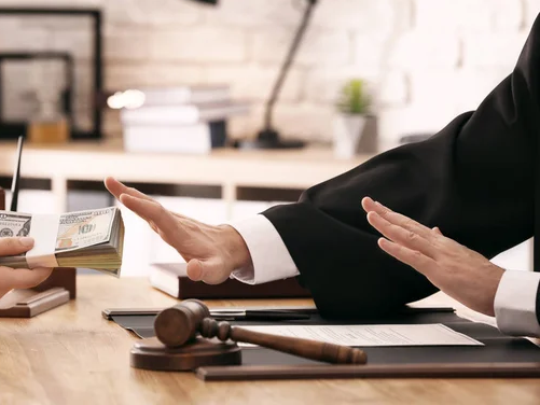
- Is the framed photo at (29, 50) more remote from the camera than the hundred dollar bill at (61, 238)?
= Yes
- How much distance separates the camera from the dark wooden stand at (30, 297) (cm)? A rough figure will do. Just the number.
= 199
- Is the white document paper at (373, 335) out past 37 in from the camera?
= Yes
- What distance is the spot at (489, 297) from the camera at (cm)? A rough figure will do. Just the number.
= 184
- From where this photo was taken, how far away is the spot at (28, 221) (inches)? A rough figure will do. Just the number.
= 74
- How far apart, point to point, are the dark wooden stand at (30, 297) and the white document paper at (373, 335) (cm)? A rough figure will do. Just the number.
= 43
